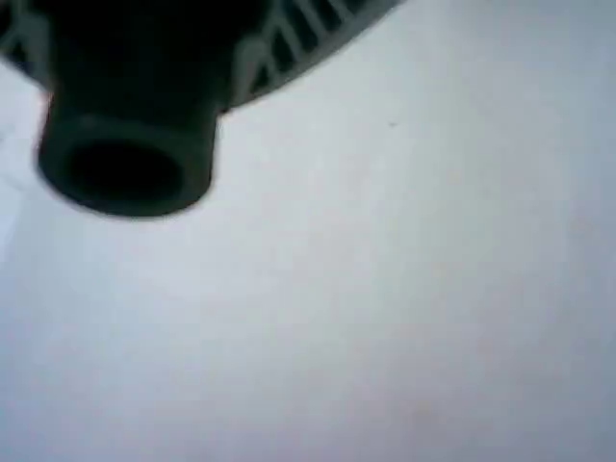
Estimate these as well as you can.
Query: From where this photo was taken, how far away is the spot at pixel (22, 182) in cm? No need to be exact.
Result: 26 centimetres.
Query: From where this photo was taken, how far away is the spot at pixel (587, 47) in cm? No need to be exact.
Result: 26 centimetres.
Query: From where this photo was taken, how far away is the spot at pixel (439, 239) in cm? No need to be exact.
Result: 27 centimetres.
Query: From where this photo was taken, how far away is the spot at pixel (582, 236) in cm? No need to be exact.
Result: 27 centimetres.
Query: From where this photo was taken, how far away is the spot at pixel (225, 229) in cm? No need to be exact.
Result: 26 centimetres.
Query: From where this photo was taken, how far away is the spot at pixel (92, 318) in cm? No need to be exact.
Result: 27 centimetres.
Query: Find out if the spot at pixel (178, 259) is farther than 10 centimetres from the camera
Result: Yes.
